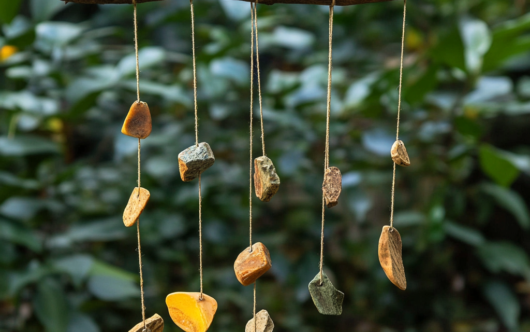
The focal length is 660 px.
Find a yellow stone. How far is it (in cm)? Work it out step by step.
Position in the image: (191, 310)
Endpoints: (166, 302), (213, 317)
Apparent size = sqrt((213 - 166)^2 + (317 - 302)^2) = 49 px
Real size: about 4.7 cm
Depth = focal length * real size / apparent size = 660 * 4.7 / 49 = 63.3 cm
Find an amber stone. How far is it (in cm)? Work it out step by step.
Position in the image: (252, 264)
Endpoints: (239, 281), (265, 246)
Apparent size = sqrt((265 - 239)^2 + (281 - 246)^2) = 44 px
Real size: about 4.1 cm
Depth = focal length * real size / apparent size = 660 * 4.1 / 44 = 61.5 cm
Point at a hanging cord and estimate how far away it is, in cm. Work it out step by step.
Position in the image: (259, 80)
Endpoints: (256, 0), (264, 154)
Apparent size = sqrt((264 - 256)^2 + (154 - 0)^2) = 154 px
Real size: about 14.2 cm
Depth = focal length * real size / apparent size = 660 * 14.2 / 154 = 60.9 cm
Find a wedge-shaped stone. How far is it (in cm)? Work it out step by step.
Position in the image: (392, 257)
Endpoints: (385, 225), (399, 288)
Apparent size = sqrt((399 - 385)^2 + (288 - 225)^2) = 65 px
Real size: about 6.0 cm
Depth = focal length * real size / apparent size = 660 * 6.0 / 65 = 60.9 cm
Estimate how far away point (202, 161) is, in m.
0.614
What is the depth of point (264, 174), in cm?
61.2
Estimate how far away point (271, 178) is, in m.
0.608
